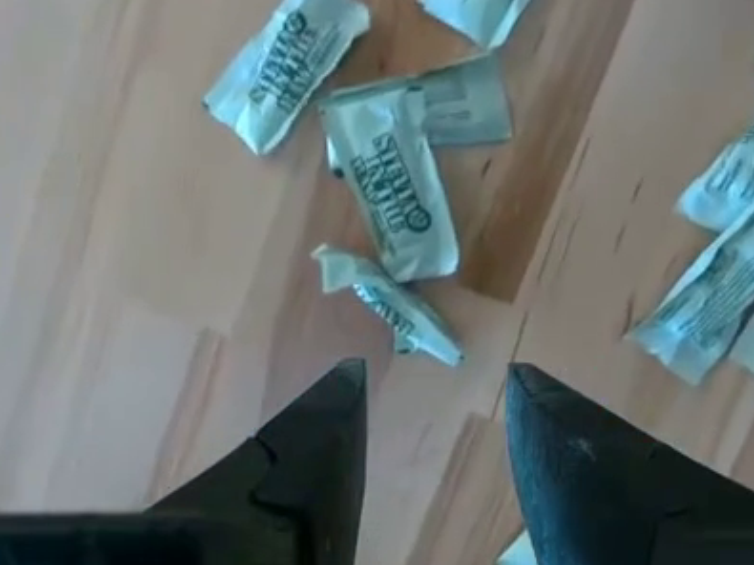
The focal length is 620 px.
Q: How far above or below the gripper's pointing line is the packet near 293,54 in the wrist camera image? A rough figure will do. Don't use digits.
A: up: fifty-eight millimetres
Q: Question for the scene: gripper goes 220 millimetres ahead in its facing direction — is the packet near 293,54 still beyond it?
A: no
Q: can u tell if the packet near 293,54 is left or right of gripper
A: left
